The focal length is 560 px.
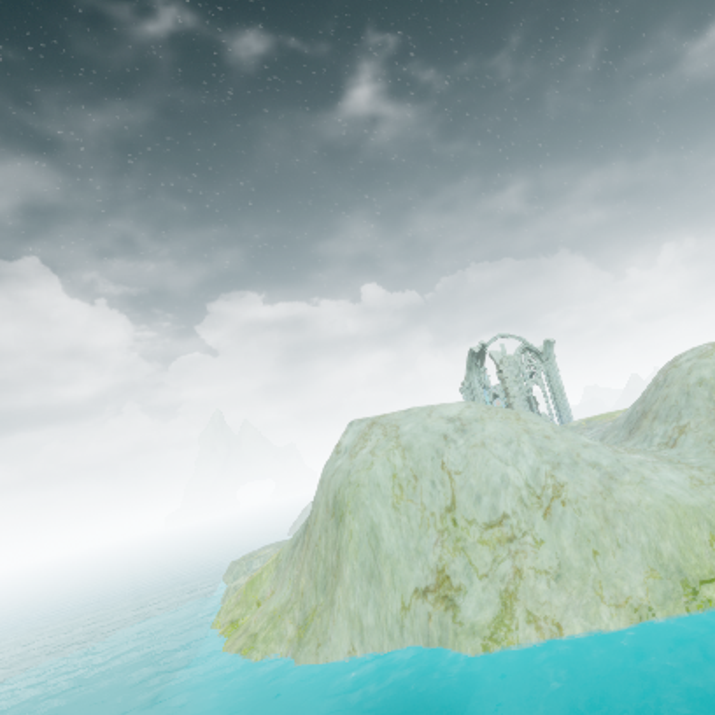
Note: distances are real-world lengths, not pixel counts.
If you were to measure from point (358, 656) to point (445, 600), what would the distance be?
3.94 meters

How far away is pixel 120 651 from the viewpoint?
4634 cm

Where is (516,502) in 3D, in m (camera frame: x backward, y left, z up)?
(-20.58, -6.07, -5.53)

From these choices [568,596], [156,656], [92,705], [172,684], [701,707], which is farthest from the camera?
[156,656]

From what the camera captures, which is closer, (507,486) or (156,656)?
(507,486)

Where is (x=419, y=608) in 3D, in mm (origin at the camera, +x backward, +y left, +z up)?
(-20062, -2360, -9112)

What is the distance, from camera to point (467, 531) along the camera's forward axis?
821 inches

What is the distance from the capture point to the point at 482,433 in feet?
75.8

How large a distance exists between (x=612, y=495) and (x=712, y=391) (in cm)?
848

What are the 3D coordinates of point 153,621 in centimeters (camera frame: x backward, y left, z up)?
(-5582, 1881, -2517)

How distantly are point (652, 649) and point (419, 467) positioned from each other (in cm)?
1050

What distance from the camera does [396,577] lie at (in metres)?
21.1

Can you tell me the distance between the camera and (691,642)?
48.7ft

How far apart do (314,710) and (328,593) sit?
14.0 feet

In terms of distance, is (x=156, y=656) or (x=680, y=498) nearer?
(x=680, y=498)

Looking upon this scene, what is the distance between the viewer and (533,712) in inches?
591

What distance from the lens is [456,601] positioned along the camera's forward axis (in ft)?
63.3

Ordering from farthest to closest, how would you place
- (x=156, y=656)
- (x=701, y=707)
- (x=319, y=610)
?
(x=156, y=656) > (x=319, y=610) > (x=701, y=707)

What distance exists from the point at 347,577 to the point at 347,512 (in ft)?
8.14

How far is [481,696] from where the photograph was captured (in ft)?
53.8

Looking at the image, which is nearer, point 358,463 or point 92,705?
point 358,463

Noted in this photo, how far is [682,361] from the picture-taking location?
26.1m

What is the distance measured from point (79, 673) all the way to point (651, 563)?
41205 mm
